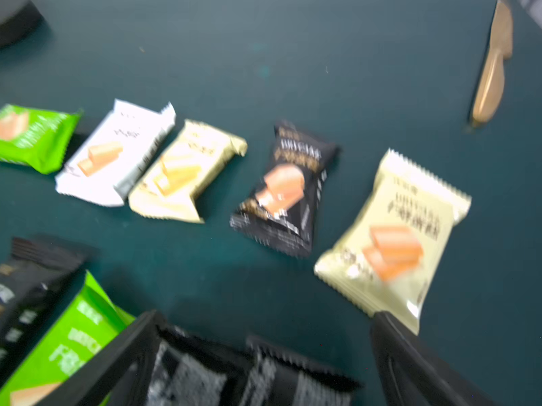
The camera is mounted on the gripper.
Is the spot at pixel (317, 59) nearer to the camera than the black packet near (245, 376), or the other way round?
black packet near (245, 376)
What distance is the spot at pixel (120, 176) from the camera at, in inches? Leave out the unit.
6.1
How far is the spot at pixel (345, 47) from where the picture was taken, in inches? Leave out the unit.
10.8
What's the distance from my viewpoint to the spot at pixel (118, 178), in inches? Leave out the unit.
6.1
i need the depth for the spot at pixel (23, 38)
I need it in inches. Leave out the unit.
10.7
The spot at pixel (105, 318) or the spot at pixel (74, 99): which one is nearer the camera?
spot at pixel (105, 318)
